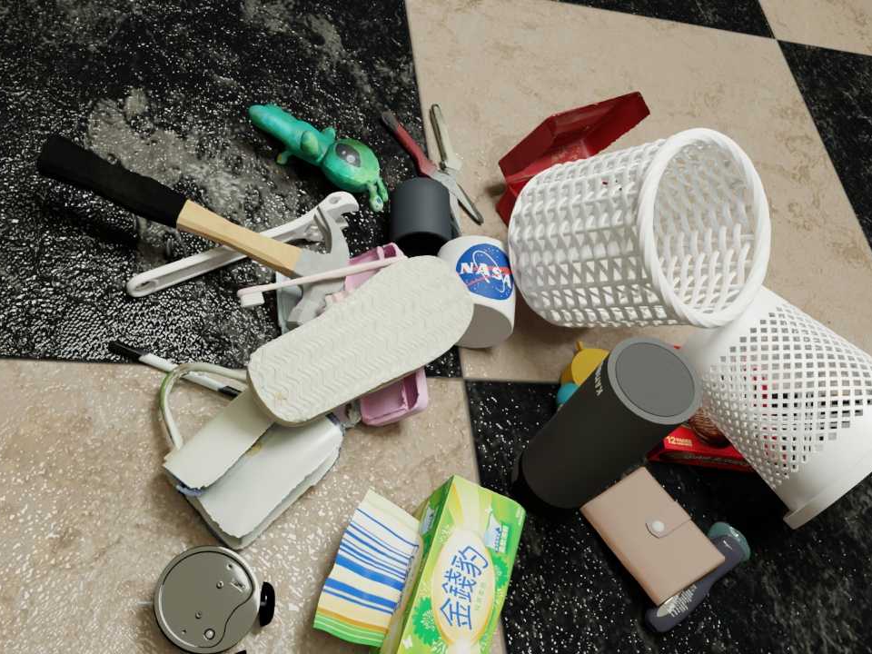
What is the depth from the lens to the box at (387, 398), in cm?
88.8
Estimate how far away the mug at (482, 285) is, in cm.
92.4
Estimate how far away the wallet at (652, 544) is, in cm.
85.1
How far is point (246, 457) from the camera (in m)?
0.74
